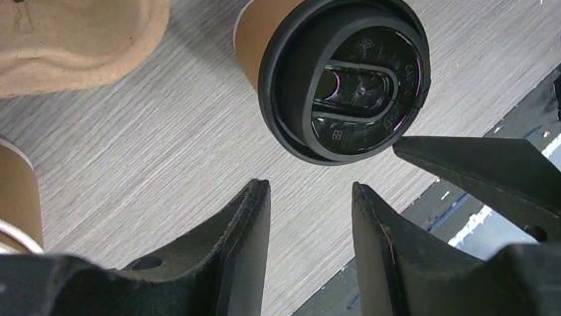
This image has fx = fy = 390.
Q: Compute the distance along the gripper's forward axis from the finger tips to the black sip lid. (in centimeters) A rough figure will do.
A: approximately 5 cm
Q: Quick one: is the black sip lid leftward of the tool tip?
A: no
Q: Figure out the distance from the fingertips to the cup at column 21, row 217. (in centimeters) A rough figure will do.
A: approximately 12 cm
